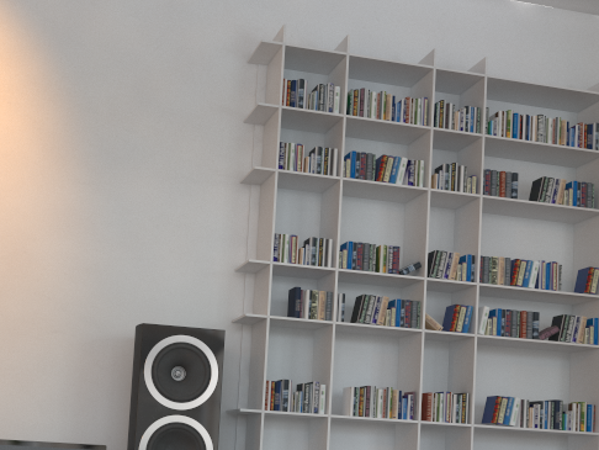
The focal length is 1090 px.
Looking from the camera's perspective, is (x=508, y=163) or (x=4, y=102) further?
(x=508, y=163)

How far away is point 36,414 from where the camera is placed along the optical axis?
3.68m

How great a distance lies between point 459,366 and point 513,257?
0.53 meters

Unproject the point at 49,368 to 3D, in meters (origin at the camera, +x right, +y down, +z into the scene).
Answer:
(-0.86, 0.49, 3.72)

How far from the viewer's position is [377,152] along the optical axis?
166 inches

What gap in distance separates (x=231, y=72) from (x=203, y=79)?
0.35 ft

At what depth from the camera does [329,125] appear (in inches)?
160

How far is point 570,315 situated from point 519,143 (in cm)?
72

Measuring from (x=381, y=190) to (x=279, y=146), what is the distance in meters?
0.43

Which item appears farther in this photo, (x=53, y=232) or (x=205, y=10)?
(x=205, y=10)

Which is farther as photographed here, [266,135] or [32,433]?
[266,135]

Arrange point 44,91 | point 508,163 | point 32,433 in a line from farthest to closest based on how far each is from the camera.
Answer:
point 508,163, point 44,91, point 32,433

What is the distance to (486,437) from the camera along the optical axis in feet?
13.5

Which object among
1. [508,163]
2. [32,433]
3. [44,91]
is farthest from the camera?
[508,163]

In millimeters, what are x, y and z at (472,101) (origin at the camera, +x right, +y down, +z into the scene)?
(656, -461, 4230)

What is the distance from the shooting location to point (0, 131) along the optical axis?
3839 mm

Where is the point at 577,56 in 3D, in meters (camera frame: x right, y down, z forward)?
(1.12, -0.68, 4.54)

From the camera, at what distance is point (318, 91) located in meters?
3.97

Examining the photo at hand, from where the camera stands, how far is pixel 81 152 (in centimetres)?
390

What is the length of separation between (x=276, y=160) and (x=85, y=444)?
118 cm

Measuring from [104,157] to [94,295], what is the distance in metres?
0.50

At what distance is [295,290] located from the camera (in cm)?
381

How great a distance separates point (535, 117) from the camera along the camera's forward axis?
4.19m
